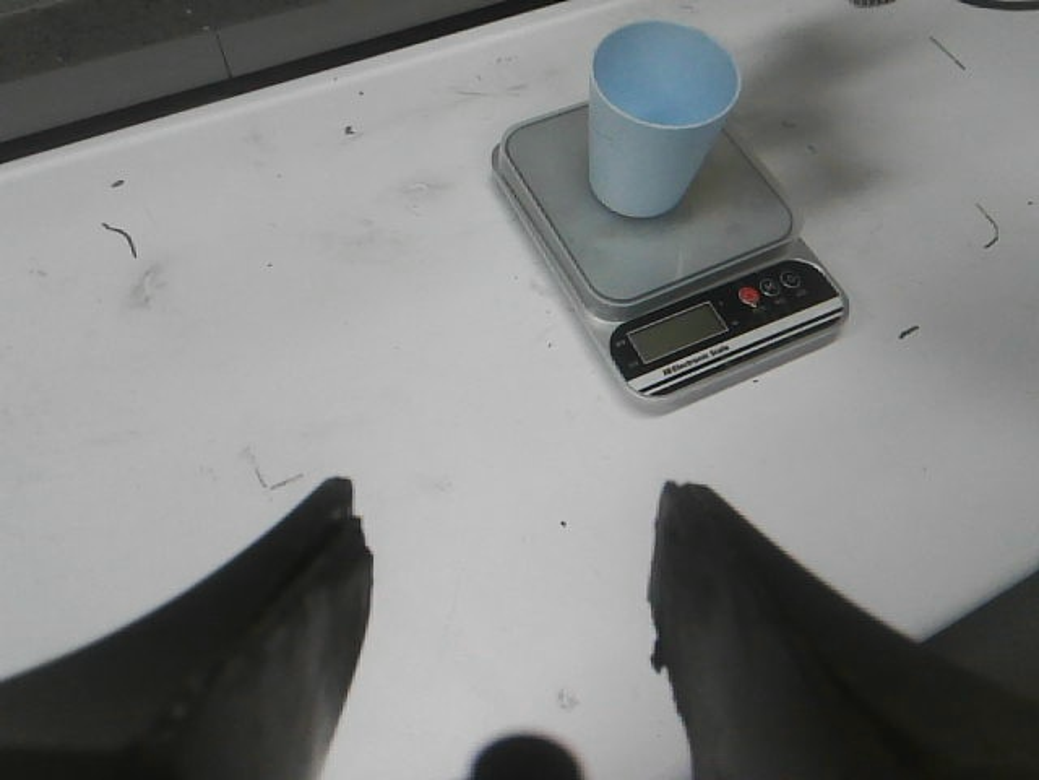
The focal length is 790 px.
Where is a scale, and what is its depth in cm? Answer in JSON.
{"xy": [702, 296], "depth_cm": 45.1}
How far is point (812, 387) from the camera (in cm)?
45.0
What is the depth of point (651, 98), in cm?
44.7
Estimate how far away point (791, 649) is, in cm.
8.0
